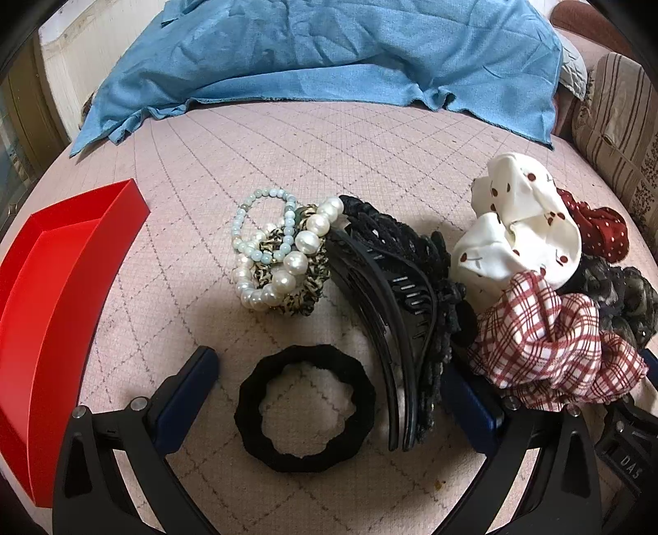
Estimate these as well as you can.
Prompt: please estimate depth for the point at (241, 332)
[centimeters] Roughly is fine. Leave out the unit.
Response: 11

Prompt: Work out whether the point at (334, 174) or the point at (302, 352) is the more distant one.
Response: point at (334, 174)

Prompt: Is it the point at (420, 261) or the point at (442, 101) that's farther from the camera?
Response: point at (442, 101)

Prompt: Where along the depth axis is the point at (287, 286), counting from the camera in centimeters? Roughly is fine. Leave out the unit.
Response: 10

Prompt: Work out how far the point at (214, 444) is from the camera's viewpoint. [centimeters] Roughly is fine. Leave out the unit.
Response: 8

